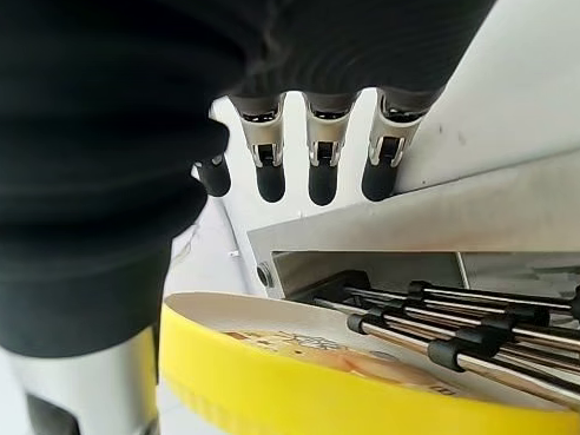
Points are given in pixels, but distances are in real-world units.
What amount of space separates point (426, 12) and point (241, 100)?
55 mm

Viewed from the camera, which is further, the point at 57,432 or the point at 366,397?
the point at 366,397

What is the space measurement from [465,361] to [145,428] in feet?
0.311

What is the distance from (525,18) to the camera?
10.2 centimetres

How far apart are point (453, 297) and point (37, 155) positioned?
0.558 ft

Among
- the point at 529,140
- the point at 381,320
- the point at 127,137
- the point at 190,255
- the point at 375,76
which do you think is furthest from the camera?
the point at 190,255

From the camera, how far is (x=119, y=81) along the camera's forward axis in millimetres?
45

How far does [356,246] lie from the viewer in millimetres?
210

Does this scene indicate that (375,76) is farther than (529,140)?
No

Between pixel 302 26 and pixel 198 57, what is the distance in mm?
25

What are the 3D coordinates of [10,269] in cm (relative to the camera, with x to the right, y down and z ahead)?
(-3.4, 0.6, 4.5)

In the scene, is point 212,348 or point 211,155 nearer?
point 211,155

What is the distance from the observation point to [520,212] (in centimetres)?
11.6

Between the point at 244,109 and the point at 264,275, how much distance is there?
216 millimetres

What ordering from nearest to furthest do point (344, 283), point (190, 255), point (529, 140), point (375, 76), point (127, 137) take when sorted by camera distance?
point (127, 137) < point (375, 76) < point (529, 140) < point (344, 283) < point (190, 255)

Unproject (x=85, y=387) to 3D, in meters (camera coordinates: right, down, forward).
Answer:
(-0.033, 0.028, 0.059)

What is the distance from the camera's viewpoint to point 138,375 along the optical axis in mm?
65

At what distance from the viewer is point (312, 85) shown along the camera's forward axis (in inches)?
3.59

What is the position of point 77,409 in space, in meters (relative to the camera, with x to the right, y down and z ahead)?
(-0.036, 0.032, 0.060)

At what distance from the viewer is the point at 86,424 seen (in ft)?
0.205

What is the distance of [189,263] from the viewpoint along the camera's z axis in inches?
18.72

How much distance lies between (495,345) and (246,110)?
0.113 m

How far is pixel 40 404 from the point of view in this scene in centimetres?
6.0
